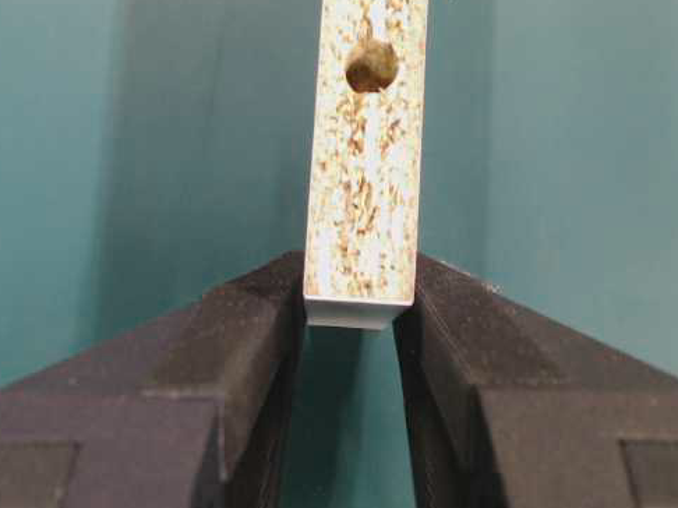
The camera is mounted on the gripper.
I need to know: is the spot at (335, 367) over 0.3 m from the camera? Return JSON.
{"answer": false}

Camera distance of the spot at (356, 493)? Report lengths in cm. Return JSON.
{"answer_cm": 16.6}

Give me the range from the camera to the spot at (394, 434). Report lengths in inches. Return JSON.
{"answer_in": 6.6}

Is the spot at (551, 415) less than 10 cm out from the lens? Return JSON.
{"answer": true}

